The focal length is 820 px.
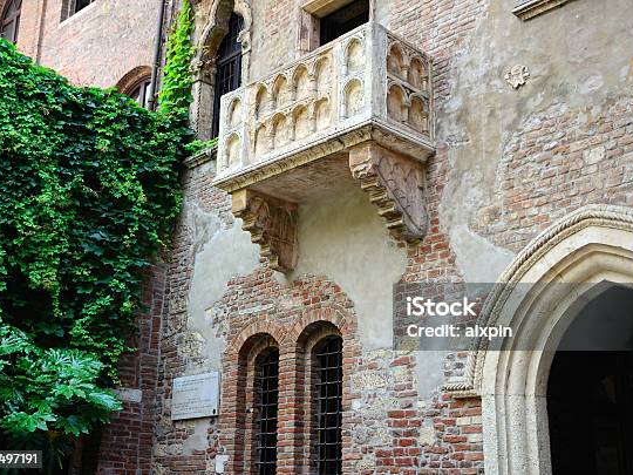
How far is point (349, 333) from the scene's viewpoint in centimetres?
824

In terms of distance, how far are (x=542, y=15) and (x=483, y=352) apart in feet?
10.2

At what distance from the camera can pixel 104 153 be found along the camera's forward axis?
10.6 m

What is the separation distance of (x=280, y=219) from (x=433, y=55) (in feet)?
8.00

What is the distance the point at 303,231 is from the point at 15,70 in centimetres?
410

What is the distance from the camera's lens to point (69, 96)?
34.3ft

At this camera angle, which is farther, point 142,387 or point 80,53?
point 80,53

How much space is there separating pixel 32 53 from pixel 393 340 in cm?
1223

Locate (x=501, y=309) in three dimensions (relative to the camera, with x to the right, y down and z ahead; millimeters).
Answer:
(1578, 611, 6955)

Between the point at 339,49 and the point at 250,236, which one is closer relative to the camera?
the point at 339,49

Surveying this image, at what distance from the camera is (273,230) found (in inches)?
356

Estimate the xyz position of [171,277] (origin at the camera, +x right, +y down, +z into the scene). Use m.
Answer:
(-1.93, 0.53, 10.93)

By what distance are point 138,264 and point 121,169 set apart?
1.26m

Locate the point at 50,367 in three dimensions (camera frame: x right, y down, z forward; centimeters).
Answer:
(-277, 136, 854)

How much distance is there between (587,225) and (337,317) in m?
2.89

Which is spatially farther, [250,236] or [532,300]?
[250,236]

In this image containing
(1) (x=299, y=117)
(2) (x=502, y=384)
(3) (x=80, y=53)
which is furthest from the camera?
(3) (x=80, y=53)

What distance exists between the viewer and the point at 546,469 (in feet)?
21.7

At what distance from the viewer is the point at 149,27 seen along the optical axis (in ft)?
44.6

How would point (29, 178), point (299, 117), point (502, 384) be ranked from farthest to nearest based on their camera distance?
1. point (29, 178)
2. point (299, 117)
3. point (502, 384)

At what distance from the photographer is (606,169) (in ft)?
21.6

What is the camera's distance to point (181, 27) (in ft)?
39.9

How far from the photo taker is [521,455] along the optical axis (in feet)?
21.6
